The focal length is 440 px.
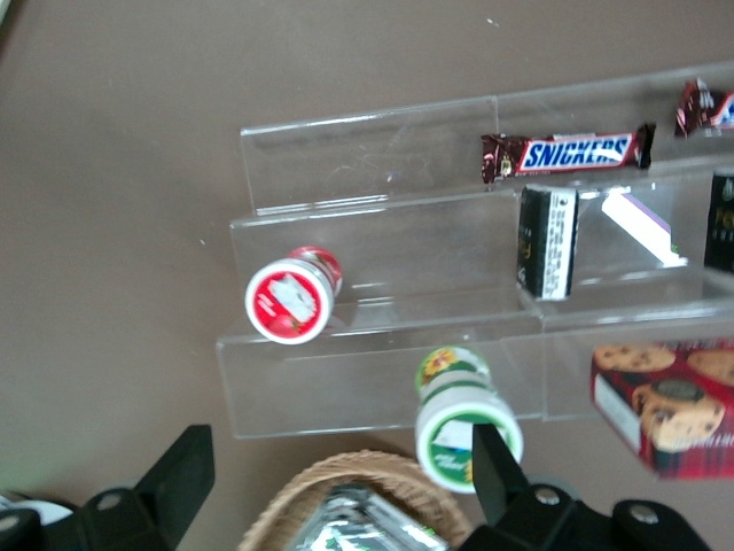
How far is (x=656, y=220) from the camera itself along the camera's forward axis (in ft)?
1.328

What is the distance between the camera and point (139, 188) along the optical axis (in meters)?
0.446

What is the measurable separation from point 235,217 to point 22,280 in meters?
0.251

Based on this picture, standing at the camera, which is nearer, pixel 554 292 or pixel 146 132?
pixel 554 292

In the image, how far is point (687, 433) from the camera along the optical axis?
0.222 m

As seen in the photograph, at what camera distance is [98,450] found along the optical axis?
0.514m

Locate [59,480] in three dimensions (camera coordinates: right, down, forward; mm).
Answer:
(-376, 245, 525)

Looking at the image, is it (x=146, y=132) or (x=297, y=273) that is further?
(x=146, y=132)

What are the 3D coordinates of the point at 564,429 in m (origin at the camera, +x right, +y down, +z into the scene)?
(0.209, 0.167, 0.477)

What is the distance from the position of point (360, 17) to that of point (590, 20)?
0.676 ft

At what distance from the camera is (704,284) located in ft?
1.125

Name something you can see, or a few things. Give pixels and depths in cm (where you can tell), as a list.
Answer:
- green gum (465,431)
- red gum (293,299): 28.6 cm

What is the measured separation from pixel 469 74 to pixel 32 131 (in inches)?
17.11

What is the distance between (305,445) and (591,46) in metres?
0.494

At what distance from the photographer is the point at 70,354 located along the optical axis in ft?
1.605

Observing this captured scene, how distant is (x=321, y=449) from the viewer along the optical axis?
49.6 centimetres

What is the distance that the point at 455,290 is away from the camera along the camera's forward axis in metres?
0.446

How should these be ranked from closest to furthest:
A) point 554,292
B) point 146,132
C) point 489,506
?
point 489,506, point 554,292, point 146,132
